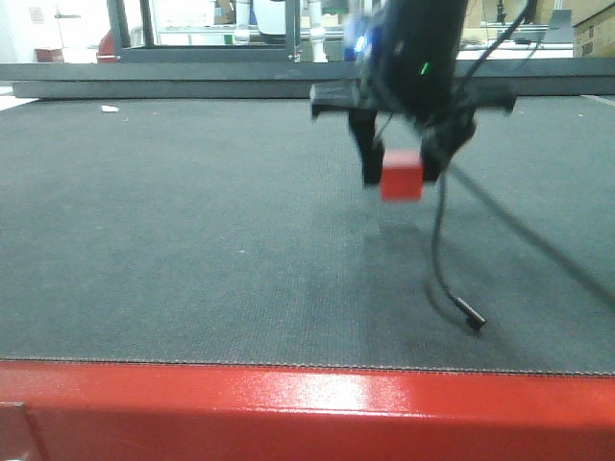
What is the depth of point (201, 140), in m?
0.77
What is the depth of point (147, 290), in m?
0.35
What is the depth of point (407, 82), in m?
0.34
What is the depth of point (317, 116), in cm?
37.8
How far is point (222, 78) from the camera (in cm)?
109.8
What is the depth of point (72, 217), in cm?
48.3
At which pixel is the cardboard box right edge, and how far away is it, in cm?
(594, 36), 108.7 cm
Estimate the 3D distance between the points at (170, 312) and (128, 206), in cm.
21.9
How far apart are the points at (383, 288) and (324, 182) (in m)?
0.25
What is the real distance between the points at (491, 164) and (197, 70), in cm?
74.7
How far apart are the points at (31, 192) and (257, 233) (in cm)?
30.1
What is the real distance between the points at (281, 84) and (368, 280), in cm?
82.7
